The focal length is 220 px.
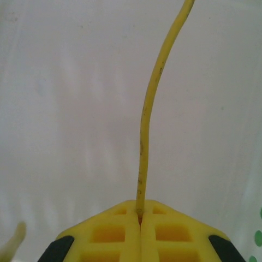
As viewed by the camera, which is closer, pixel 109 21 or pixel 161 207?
pixel 161 207

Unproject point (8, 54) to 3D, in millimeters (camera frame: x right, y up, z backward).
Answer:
(-79, 49, -139)

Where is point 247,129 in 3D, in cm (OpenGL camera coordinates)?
(7.8, 0.1, -14.1)

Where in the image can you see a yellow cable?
[147, 109]

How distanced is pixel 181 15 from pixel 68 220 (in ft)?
0.505

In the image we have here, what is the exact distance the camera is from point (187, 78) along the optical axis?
5.60 inches

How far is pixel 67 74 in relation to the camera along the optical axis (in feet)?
0.464

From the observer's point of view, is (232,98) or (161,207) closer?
(161,207)

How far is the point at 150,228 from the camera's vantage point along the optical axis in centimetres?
6.8

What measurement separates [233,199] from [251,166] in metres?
0.025

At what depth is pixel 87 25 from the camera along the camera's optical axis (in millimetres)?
143

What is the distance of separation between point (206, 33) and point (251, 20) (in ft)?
0.108

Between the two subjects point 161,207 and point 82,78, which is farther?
point 82,78

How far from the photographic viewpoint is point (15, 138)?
139 millimetres

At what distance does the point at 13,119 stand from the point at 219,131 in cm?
13.5

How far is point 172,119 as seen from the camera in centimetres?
14.1

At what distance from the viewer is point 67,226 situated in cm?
13.8

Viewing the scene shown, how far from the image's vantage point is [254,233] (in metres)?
0.130
